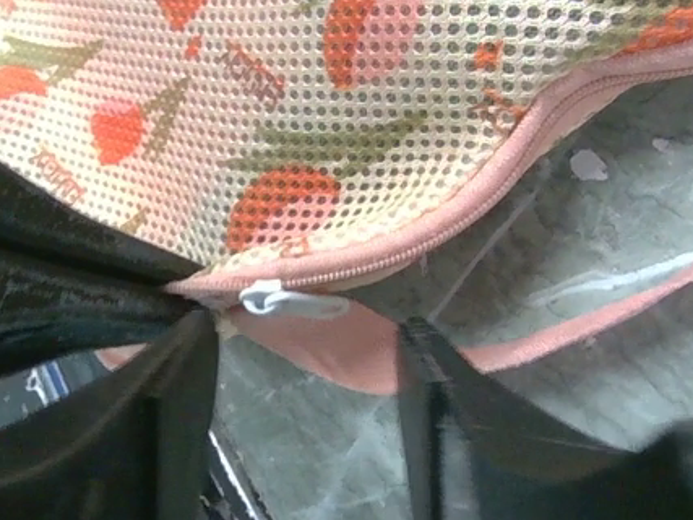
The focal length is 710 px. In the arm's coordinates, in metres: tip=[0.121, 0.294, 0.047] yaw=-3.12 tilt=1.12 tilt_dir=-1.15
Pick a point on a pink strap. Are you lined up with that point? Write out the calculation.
Pink strap: pixel (343, 348)
Spot straight below the gripper: (306, 332)
Error right in the image ~ -0.007 m, ignoring height (the point only appears right of the landing spot because of the viewpoint)
Error up in the image ~ -0.004 m
Image right, in the arm's axes = (cos(yaw), sin(yaw)) = (cos(-3.12), sin(-3.12)) = (-1.000, -0.022)
Image up, in the arm's axes = (-sin(yaw), cos(yaw)) = (0.022, -1.000)
Move = error right * image right + error up * image up = -0.007 * (-1.000, -0.022) + (-0.004) * (0.022, -1.000) = (0.007, 0.004) m
New position = tip + move = (0.121, 0.294) + (0.007, 0.004) = (0.128, 0.298) m
Distance to move = sqrt(0.007**2 + 0.004**2) = 0.008 m
Lined up (within 0.02 m)? 0.008 < 0.02, so yes
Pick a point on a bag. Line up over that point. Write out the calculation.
Bag: pixel (289, 47)
Spot straight below the gripper: (306, 332)
Error right in the image ~ -0.003 m
Error up in the image ~ 0.062 m
Image right, in the arm's axes = (cos(yaw), sin(yaw)) = (cos(-3.12), sin(-3.12)) = (-1.000, -0.022)
Image up, in the arm's axes = (-sin(yaw), cos(yaw)) = (0.022, -1.000)
Move = error right * image right + error up * image up = -0.003 * (-1.000, -0.022) + 0.062 * (0.022, -1.000) = (0.004, -0.062) m
New position = tip + move = (0.121, 0.294) + (0.004, -0.062) = (0.125, 0.232) m
Distance to move = sqrt(0.004**2 + (-0.062)**2) = 0.062 m
Lined up before the move (within 0.02 m)? 0.062 >= 0.02, so no
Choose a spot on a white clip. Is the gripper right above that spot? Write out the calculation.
White clip: pixel (266, 299)
Spot straight below the gripper: (306, 332)
Error right in the image ~ -0.002 m
Error up in the image ~ 0.007 m
Image right, in the arm's axes = (cos(yaw), sin(yaw)) = (cos(-3.12), sin(-3.12)) = (-1.000, -0.022)
Image up, in the arm's axes = (-sin(yaw), cos(yaw)) = (0.022, -1.000)
Move = error right * image right + error up * image up = -0.002 * (-1.000, -0.022) + 0.007 * (0.022, -1.000) = (0.002, -0.007) m
New position = tip + move = (0.121, 0.294) + (0.002, -0.007) = (0.123, 0.287) m
Distance to move = sqrt(0.002**2 + (-0.007)**2) = 0.007 m
Lined up (within 0.02 m)? 0.007 < 0.02, so yes
